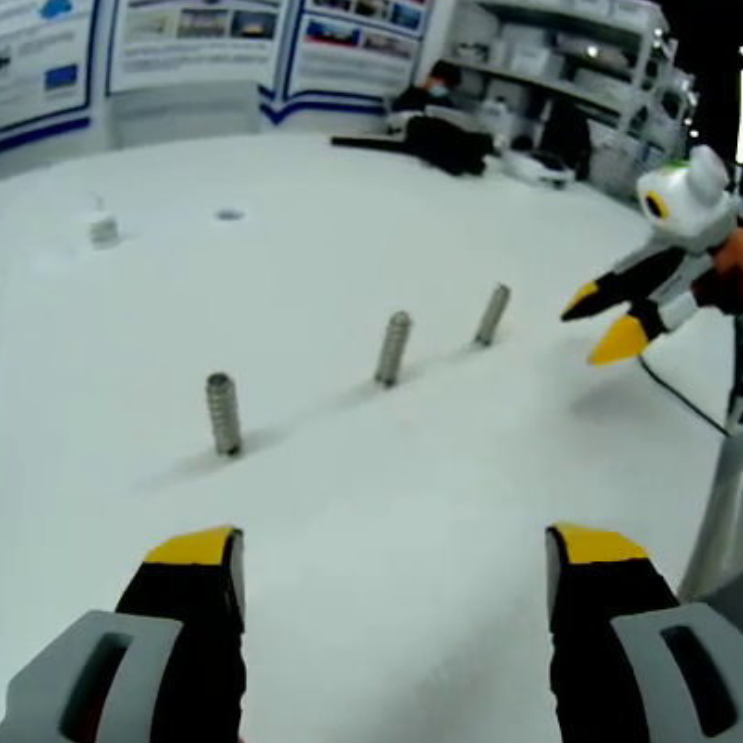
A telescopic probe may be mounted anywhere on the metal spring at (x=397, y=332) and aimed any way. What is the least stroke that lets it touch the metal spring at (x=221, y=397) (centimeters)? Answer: 10.6 centimeters
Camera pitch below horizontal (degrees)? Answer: 42°
